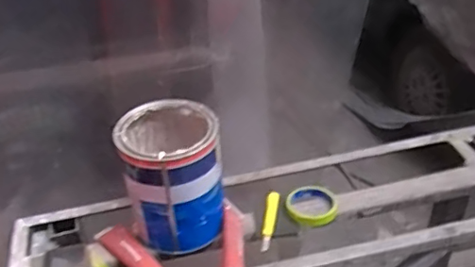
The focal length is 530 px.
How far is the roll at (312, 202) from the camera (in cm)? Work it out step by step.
Edges: (285, 206), (338, 206)
Real size across the line of sight ≈ 9.8 cm
Size in the image = 338 − 285 = 53 px
Distance = focal length × real size ÷ size in the image = 530 × 9.8 ÷ 53 = 98.0 cm
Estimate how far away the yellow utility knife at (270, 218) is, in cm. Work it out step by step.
Edges: (273, 191), (264, 252)
Real size across the line of sight ≈ 11.1 cm
Size in the image = √((273 − 264)² + (252 − 191)²) = 62 px
Distance = focal length × real size ÷ size in the image = 530 × 11.1 ÷ 62 = 94.9 cm
